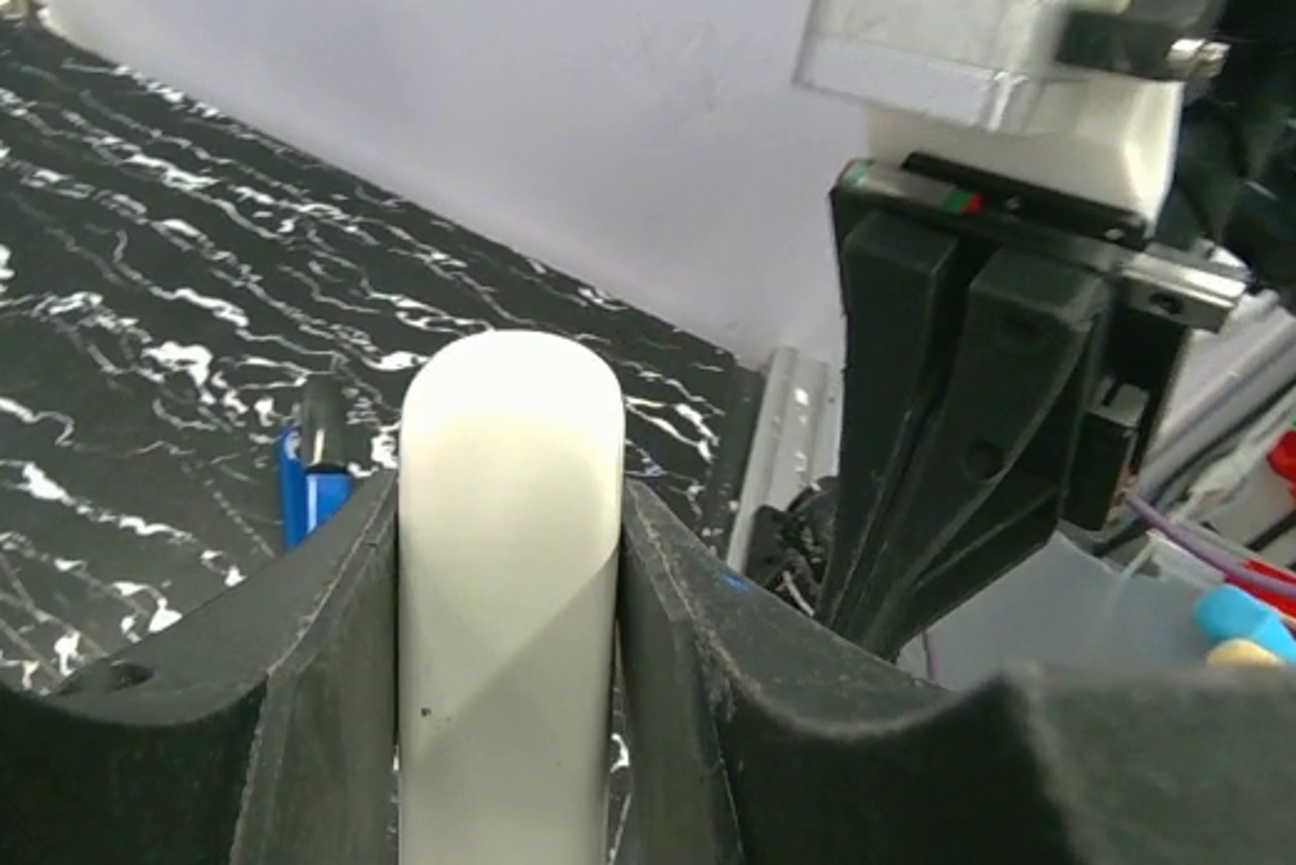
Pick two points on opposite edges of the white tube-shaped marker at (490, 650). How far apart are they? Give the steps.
True size ≈ 2.6 cm
Endpoints: (400, 650), (609, 650)
Size in the image = 609 - 400 = 209 px
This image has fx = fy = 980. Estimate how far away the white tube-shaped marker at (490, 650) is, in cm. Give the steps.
Depth = focal length × true size / size in the image = 980 × 2.6 / 209 = 12.2 cm
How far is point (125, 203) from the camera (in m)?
0.70
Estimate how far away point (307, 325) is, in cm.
67.7
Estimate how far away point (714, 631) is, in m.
0.09
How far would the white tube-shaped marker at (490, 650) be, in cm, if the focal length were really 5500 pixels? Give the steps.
Depth = focal length × true size / size in the image = 5500 × 2.6 / 209 = 68.4 cm
